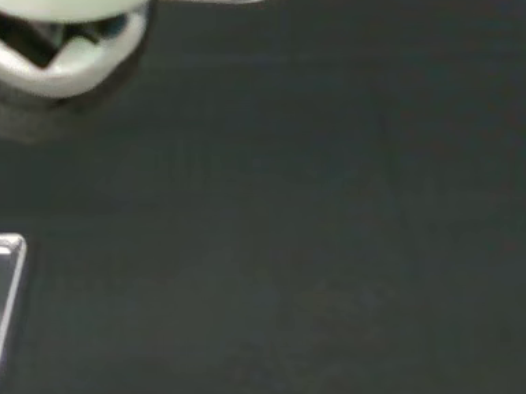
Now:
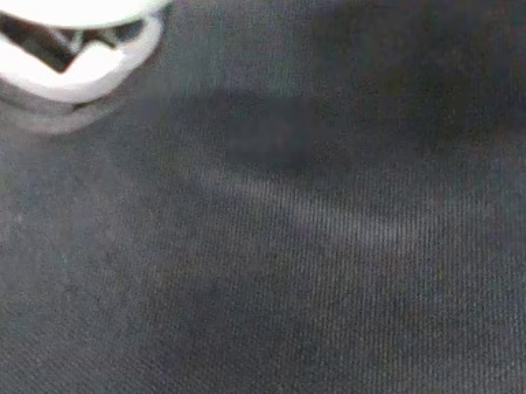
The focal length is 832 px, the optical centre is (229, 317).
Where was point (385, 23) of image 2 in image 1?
[340, 347]
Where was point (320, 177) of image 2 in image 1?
out of view
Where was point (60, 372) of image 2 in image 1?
out of view
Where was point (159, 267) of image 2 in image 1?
out of view
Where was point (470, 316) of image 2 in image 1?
out of view
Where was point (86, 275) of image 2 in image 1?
out of view
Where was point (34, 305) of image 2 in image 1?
out of view
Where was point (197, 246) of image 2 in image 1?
out of view
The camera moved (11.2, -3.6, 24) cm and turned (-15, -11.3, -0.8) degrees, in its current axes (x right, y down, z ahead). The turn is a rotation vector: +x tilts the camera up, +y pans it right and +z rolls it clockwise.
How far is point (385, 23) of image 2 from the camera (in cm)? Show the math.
Match in image 1: (340, 347)
Lens distortion: small
With the camera's turn undone = (340, 347) rotated by (15, 11.3, 0.8) degrees = (521, 124)
Disparity in x = 521 - 385 = 136 px
Pixels from centre = 521 - 229 = 292 px
Depth = (focal length * move right - pixels from centre * move ahead) / disparity = (832 * 11.2 - 292 * 24) / 136 = (9318.4 - 7008) / 136 = 2310.4 / 136 = 17.0 cm
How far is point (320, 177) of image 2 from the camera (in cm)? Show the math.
Match in image 1: out of view, so can't triangulate
Estimated depth: about 15.3 cm
